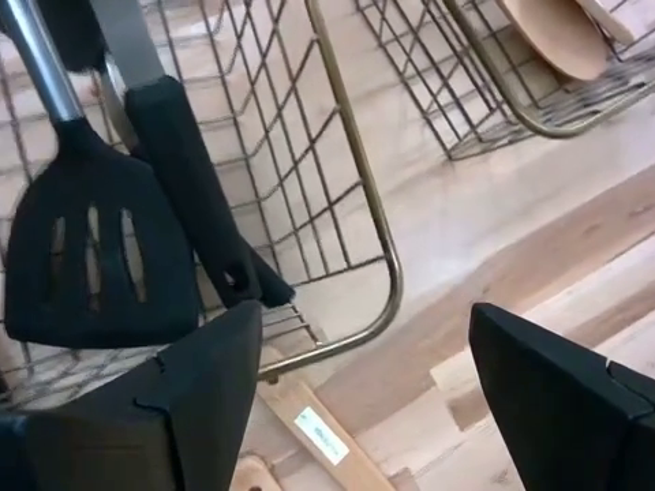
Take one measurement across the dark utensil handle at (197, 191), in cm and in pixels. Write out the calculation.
True size ≈ 2.4 cm
Opposite edges: (171, 203), (219, 183)
Apparent size = √((219 - 171)² + (203 - 183)²) = 52 px
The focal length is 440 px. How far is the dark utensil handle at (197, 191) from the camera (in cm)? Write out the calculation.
Depth = focal length × true size / apparent size = 440 × 2.4 / 52 = 20.3 cm
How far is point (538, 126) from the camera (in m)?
0.18
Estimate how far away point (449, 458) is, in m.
0.28
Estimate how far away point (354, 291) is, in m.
0.28
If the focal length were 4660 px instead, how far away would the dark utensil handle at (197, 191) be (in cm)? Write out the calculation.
Depth = focal length × true size / apparent size = 4660 × 2.4 / 52 = 215.1 cm
